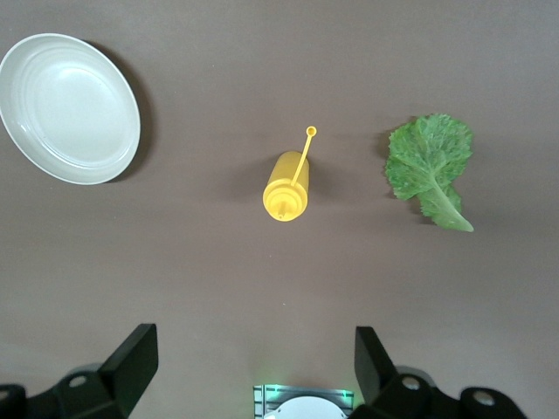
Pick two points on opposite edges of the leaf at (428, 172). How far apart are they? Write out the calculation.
Real size ≈ 13.9 cm
Edge pixels: (428, 115), (429, 216)
Apparent size = √((429 − 428)² + (216 − 115)²) = 101 px
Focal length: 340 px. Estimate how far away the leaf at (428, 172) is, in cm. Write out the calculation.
Distance = focal length × real size ÷ apparent size = 340 × 13.9 ÷ 101 = 46.8 cm
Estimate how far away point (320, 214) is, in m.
0.511
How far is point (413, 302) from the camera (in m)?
0.560
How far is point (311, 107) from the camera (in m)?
0.452
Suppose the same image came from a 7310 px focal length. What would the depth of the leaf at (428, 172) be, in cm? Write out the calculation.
Distance = focal length × real size ÷ apparent size = 7310 × 13.9 ÷ 101 = 1006.0 cm
